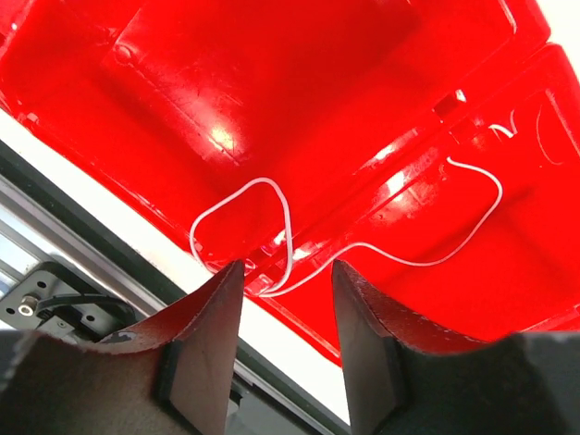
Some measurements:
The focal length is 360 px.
(1) Which is at a greater distance from the camera, the spot at (48, 286) or the spot at (334, 190)?
Solution: the spot at (48, 286)
(2) Which one is closer up, the spot at (273, 428) or the spot at (42, 257)?
Solution: Going with the spot at (42, 257).
(3) Depth estimate for the spot at (240, 391), please.
Solution: Close to 32.0 centimetres.
(4) Would you say the spot at (249, 118) sits under 40 centimetres away from the camera? True or false?
Solution: True
(5) The spot at (91, 207) is how far from the camera?
Solution: Somewhere near 22.9 centimetres.
(6) How far are the spot at (249, 118) and the spot at (273, 428) from each other?
Solution: approx 29.8 centimetres
(7) So how far is the spot at (240, 391) from the spot at (48, 286)?
Solution: Looks like 17.9 centimetres.
